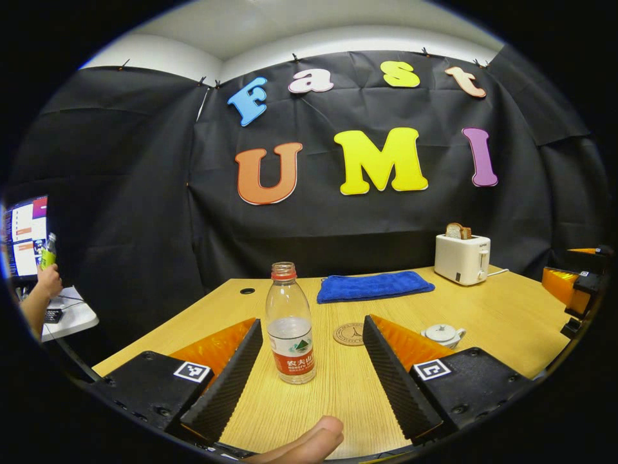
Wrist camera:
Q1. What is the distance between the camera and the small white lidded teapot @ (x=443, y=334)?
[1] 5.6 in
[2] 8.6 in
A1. 2

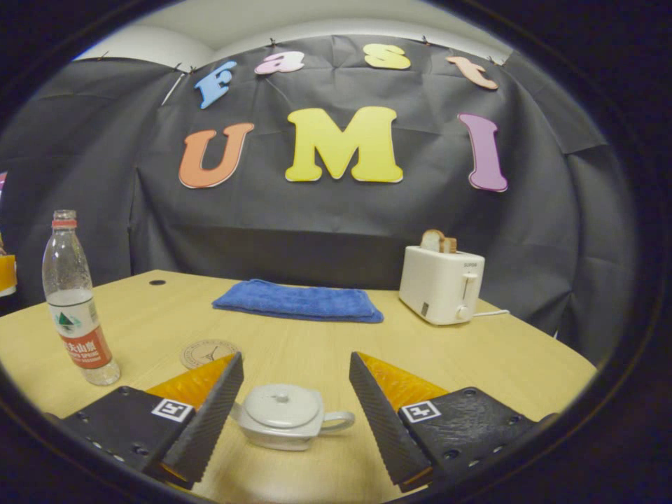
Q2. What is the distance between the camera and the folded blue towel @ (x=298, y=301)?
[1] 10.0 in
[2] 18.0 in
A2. 2

